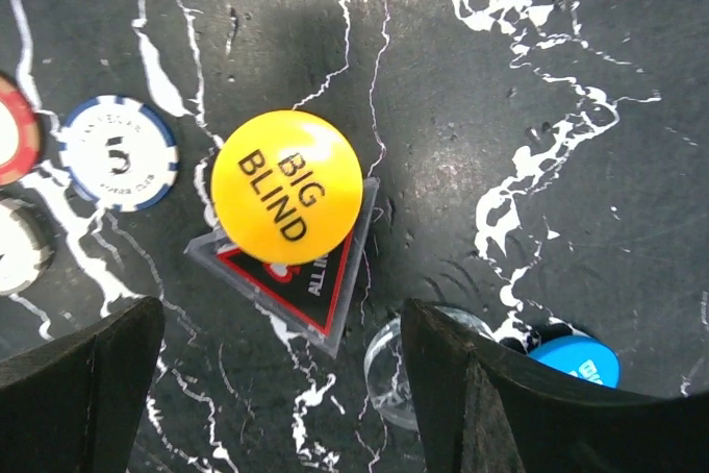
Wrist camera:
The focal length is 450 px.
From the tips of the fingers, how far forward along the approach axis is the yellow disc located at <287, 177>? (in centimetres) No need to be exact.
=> approximately 3 cm
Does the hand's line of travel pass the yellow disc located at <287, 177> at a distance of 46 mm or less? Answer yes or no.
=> yes
